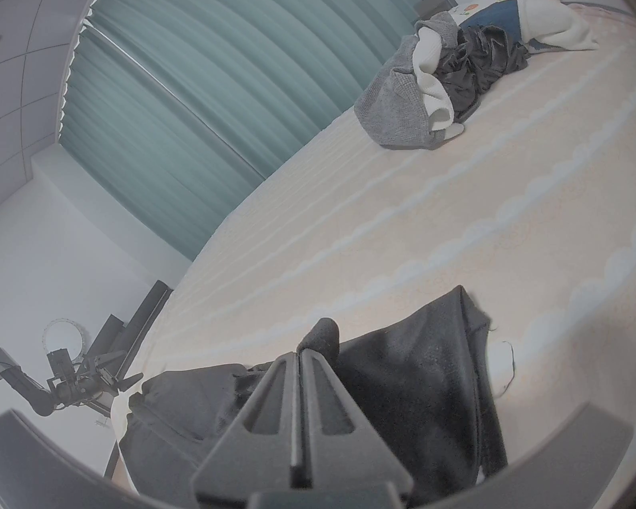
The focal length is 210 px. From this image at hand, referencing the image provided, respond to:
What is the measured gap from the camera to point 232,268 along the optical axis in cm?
46.7

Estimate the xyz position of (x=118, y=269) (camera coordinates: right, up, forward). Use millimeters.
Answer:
(-2225, -190, 1697)

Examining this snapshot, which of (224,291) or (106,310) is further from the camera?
(106,310)

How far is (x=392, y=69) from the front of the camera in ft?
0.627

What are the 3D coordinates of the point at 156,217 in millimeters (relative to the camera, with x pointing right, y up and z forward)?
(-1853, 422, 1939)

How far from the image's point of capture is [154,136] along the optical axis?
4.352 feet

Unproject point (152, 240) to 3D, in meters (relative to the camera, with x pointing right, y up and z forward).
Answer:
(-2.006, 0.158, 2.041)

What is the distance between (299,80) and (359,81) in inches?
15.66

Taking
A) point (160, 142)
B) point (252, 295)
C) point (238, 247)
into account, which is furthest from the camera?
point (160, 142)

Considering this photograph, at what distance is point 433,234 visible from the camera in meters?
0.153

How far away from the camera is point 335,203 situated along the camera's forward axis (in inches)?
11.98

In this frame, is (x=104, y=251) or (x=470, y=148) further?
(x=104, y=251)

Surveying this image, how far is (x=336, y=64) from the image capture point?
1.028 metres

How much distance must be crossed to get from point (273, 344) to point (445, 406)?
16.0 cm

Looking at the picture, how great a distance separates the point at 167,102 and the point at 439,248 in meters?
2.016

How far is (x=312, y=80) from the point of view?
3.635 feet

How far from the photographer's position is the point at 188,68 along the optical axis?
3.227ft

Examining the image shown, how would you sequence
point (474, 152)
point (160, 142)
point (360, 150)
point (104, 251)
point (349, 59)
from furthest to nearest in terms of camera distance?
1. point (104, 251)
2. point (160, 142)
3. point (349, 59)
4. point (360, 150)
5. point (474, 152)

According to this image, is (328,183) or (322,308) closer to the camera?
(322,308)

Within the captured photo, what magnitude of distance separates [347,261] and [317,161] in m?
0.459

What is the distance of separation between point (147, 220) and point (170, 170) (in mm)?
867

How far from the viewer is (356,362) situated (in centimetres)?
11.8

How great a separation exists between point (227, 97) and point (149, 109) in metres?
0.757
